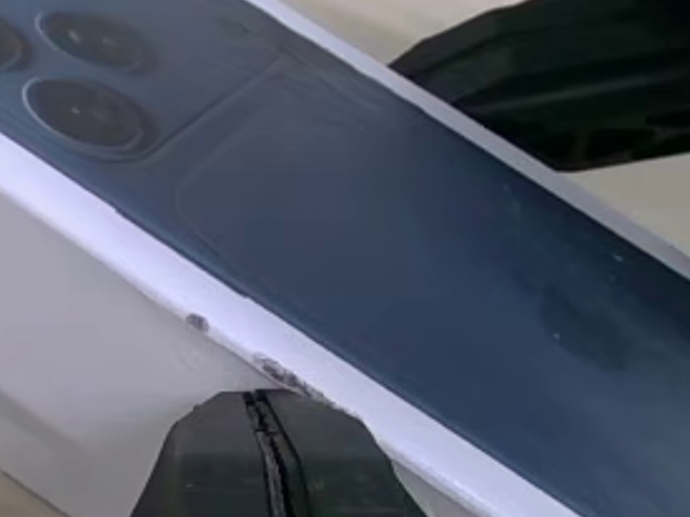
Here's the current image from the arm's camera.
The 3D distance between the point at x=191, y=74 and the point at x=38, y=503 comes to 6.4 centimetres.
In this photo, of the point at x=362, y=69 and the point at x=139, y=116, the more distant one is the point at x=362, y=69.
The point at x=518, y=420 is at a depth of 11.1 centimetres.
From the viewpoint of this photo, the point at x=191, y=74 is 14.2 centimetres away.
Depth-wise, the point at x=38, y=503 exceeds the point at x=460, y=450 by 2.3 centimetres.
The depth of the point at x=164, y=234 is 10.6 centimetres.
